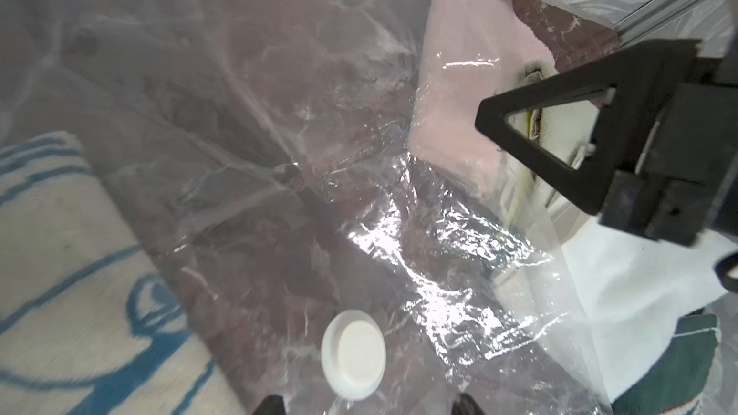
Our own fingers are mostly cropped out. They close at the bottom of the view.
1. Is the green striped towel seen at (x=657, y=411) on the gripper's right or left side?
right
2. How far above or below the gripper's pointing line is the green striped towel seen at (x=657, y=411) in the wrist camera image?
down: 0.210 m
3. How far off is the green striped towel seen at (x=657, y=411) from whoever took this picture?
0.321 m
